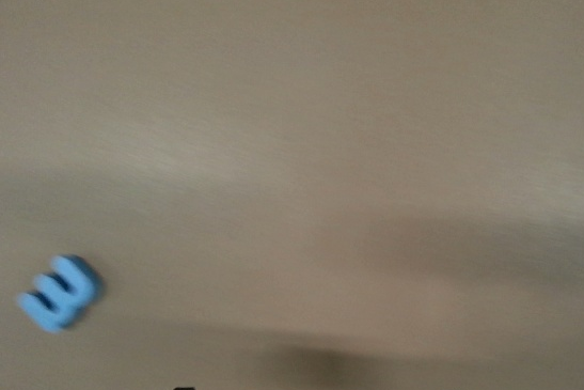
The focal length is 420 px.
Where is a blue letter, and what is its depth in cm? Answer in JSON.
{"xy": [60, 294], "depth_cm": 20.6}
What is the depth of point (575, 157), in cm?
19.5
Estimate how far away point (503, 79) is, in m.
0.19
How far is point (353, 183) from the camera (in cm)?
20.1
